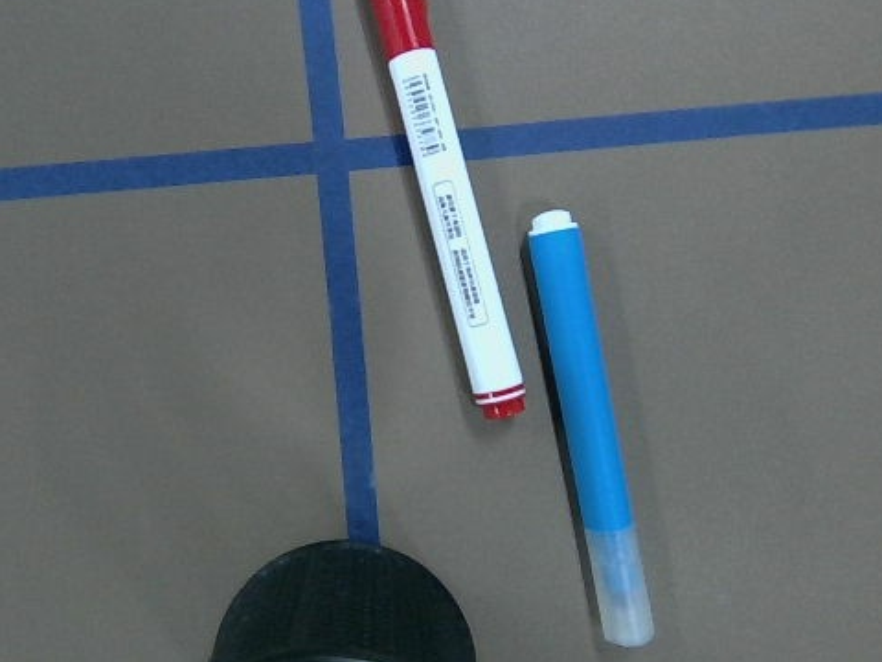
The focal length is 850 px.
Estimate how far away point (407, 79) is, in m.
0.252
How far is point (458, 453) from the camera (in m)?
0.266
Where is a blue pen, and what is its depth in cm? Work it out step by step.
Pixel: (555, 239)
Edge pixels: (550, 212), (630, 644)
Apparent size = sqrt((630 - 550)^2 + (644 - 212)^2) = 439 px
Actual size: about 13.3 cm
Depth = focal length * actual size / apparent size = 850 * 13.3 / 439 = 25.8 cm
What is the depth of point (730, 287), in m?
0.266
